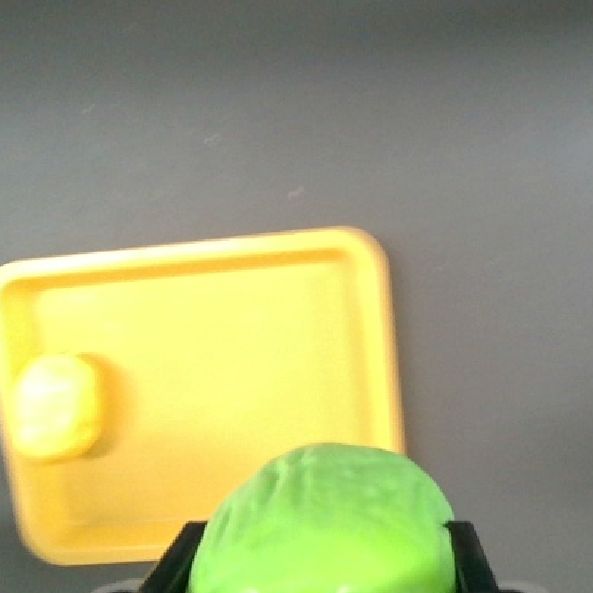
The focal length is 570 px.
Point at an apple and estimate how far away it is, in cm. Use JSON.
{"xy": [317, 571], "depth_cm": 11.2}
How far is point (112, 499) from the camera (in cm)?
50.9
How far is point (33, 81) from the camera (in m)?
0.463
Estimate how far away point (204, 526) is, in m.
0.156
